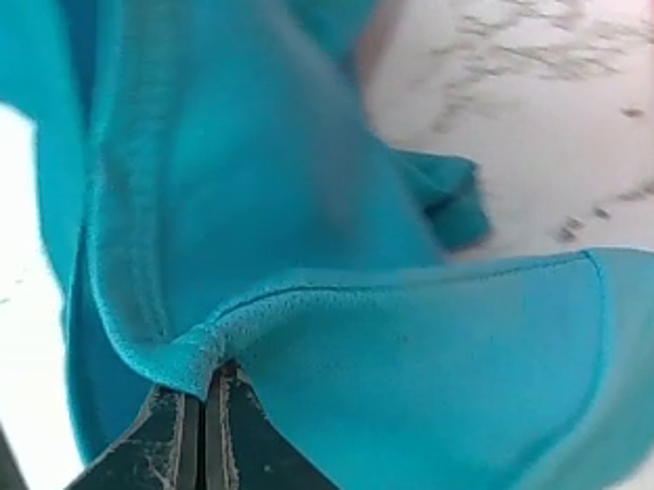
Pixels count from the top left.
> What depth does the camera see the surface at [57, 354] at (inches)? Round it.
Maybe 15in.
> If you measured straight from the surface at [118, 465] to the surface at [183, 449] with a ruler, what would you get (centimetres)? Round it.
Close to 1cm.
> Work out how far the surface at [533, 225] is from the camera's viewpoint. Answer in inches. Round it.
Around 15in.
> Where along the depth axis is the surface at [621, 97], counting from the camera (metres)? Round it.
I'd estimate 0.37m.
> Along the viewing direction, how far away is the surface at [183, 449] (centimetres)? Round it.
It's roughly 10cm from the lens.
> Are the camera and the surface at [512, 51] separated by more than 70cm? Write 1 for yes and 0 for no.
0
